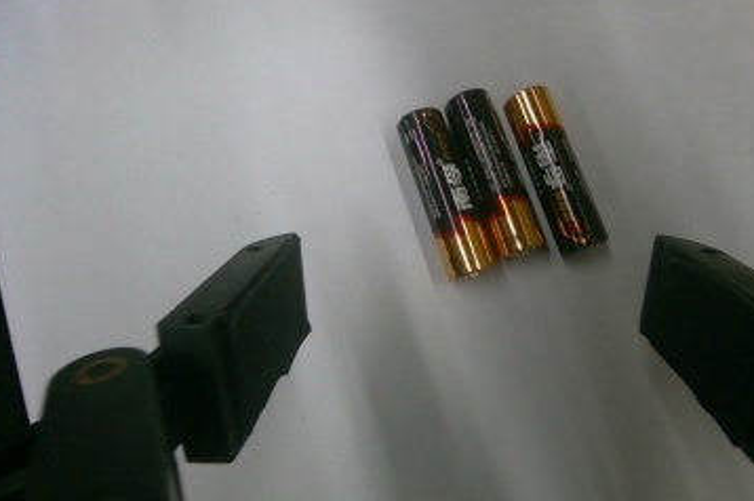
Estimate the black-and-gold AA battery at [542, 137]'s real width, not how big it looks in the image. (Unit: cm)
1.3 centimeters.
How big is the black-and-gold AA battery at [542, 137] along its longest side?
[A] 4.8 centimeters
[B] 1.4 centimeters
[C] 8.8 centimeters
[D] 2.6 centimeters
A
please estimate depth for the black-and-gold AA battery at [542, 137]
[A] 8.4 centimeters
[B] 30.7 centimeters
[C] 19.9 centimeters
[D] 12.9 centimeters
D
